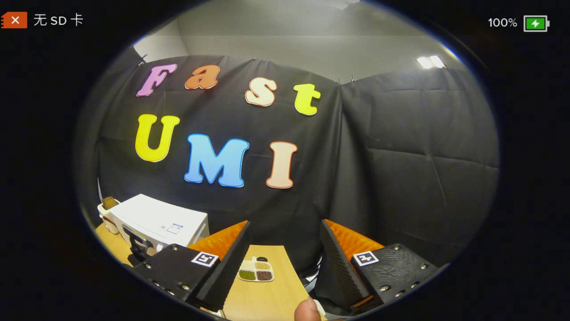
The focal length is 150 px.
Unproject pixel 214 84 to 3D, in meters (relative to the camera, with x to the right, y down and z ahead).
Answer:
(-0.424, -0.538, 0.642)

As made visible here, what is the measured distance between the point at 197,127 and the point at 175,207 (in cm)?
47.4

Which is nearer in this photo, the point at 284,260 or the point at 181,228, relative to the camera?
the point at 181,228

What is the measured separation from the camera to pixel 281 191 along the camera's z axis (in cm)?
78.0

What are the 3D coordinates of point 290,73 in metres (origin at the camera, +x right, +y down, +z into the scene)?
(0.033, -0.734, 0.826)

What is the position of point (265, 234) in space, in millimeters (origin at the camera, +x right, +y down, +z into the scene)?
(-119, 472, 732)

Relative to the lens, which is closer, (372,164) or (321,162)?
(372,164)

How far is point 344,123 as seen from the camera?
34.48 inches

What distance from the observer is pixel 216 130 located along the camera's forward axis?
2.193 feet

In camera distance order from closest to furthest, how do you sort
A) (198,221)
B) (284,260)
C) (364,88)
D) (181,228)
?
(181,228), (198,221), (284,260), (364,88)

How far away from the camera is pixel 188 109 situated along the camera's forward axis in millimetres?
602

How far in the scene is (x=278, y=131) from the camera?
0.784 metres

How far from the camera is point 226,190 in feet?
2.249

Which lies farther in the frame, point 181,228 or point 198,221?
point 198,221

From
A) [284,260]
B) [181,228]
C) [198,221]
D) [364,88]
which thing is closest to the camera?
[181,228]

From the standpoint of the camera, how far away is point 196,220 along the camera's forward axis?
0.430 metres

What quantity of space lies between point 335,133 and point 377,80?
55.7cm

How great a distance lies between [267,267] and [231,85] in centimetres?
110.4

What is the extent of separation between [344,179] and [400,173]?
0.340 m

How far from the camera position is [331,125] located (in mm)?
886

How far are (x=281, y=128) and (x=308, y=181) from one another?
391 millimetres

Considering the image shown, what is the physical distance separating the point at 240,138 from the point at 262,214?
0.485 m

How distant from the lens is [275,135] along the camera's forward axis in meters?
0.778
